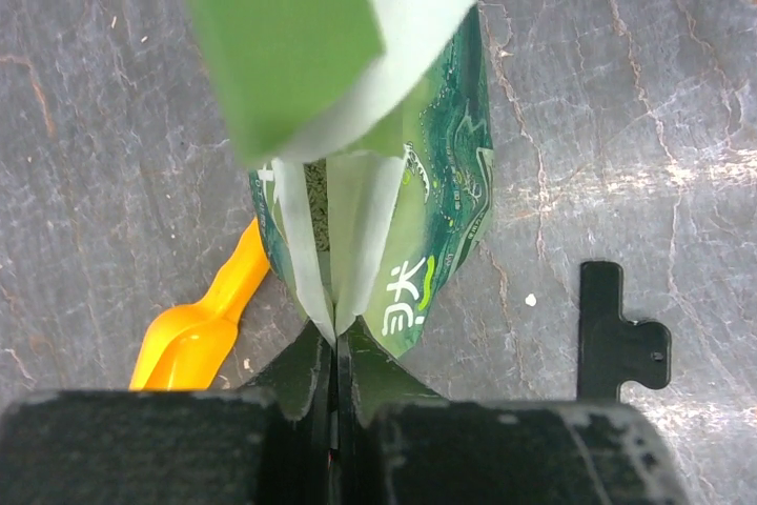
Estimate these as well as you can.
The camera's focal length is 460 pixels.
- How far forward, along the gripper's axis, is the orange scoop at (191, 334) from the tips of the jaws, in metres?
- The fingertips would come level with the orange scoop at (191, 334) after a forward move of 0.07 metres.
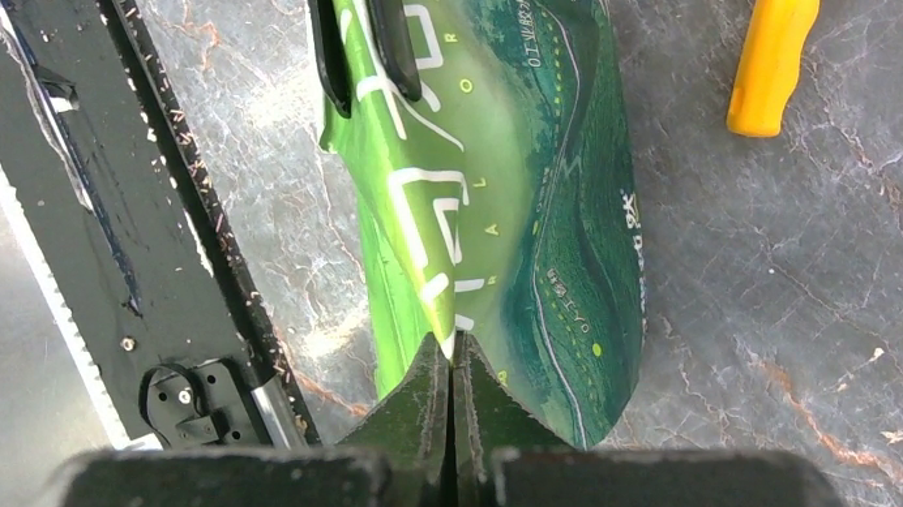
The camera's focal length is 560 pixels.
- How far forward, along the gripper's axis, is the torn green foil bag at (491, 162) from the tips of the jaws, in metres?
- The fingertips would come level with the torn green foil bag at (491, 162) after a forward move of 0.04 metres.
